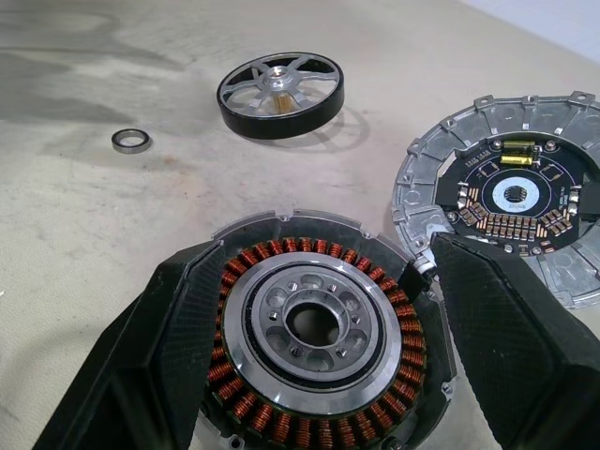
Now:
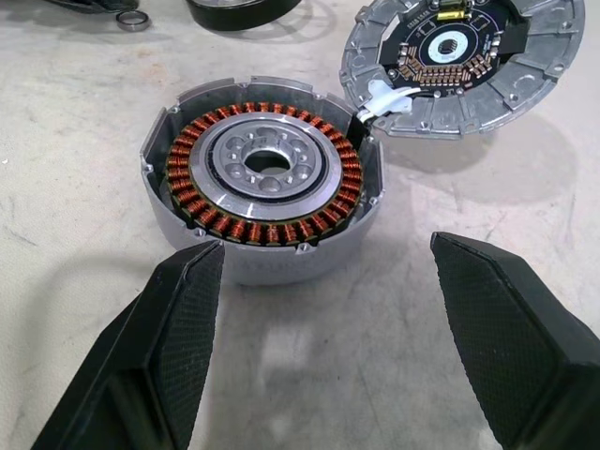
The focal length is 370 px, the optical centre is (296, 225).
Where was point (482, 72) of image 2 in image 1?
[561, 231]
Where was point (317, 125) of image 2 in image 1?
[366, 269]
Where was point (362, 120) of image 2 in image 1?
[420, 271]
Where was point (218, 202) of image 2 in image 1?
[257, 384]
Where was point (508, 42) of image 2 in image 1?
[589, 201]
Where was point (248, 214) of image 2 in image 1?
[294, 405]
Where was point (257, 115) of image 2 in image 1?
[300, 257]
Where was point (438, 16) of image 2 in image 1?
[501, 159]
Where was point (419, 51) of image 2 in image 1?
[482, 194]
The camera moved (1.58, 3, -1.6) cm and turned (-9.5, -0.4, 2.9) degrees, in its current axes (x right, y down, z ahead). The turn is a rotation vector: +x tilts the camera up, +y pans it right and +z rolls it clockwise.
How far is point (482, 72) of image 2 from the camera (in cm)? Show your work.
In image 1: (561, 231)
Lens distortion: small
With the camera's turn undone = (561, 231) rotated by (9.5, 0.4, -2.9) degrees = (567, 155)
Shift in x = 567 - 482 = 85 px
Pixels from centre = 567 - 296 = 271 px
Depth = (focal length × move right - pixels from centre × move ahead) / shift = (370 × 1.58 - 271 × (-1.6)) / 85 = (584.6 - (-433.6)) / 85 = 1018.2 / 85 = 12.0 cm
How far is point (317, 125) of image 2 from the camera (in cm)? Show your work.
In image 1: (366, 269)
Lens distortion: small
With the camera's turn undone = (366, 269) rotated by (9.5, 0.4, -2.9) degrees = (369, 204)
Shift in y = 204 - 125 = 79 px
Pixels from centre = 204 - 225 = -21 px
Depth = (focal length × move down - pixels from centre × move ahead) / shift = (370 × 3 - (-21) × (-1.6)) / 79 = (1110 - 33.6) / 79 = 1076.4 / 79 = 13.6 cm
